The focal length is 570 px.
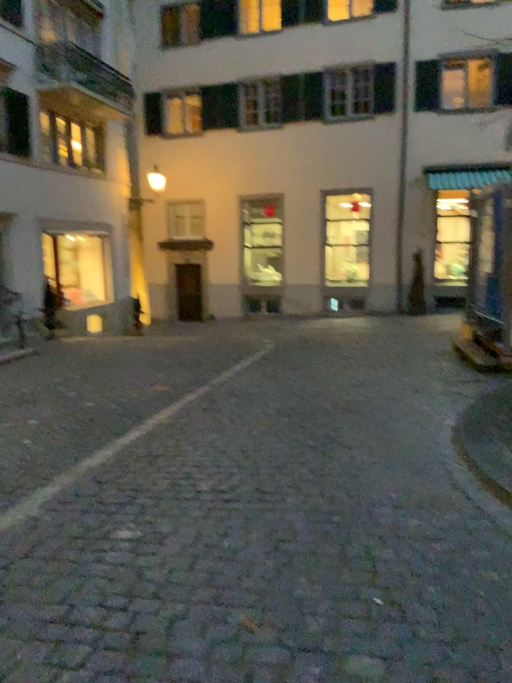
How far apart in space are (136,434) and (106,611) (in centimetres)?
263

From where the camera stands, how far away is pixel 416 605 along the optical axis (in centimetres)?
232

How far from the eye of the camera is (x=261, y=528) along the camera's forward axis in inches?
120

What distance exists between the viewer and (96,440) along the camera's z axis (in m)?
4.82

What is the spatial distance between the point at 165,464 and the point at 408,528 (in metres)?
1.85

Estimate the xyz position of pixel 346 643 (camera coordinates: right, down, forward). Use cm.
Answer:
(34, 114, 210)

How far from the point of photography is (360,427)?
15.8 feet

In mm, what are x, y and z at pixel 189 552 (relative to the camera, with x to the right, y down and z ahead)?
(-324, 1077, 2805)

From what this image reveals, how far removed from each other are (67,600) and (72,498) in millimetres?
1178

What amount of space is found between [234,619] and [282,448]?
218 centimetres

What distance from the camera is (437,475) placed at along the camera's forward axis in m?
3.70

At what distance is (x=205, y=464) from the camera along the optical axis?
410 centimetres

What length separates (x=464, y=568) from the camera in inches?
102

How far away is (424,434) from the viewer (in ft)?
14.8

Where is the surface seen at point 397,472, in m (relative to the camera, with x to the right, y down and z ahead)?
(0.95, 0.92, 3.79)

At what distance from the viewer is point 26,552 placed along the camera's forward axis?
9.39 feet

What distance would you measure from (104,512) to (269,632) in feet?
4.89
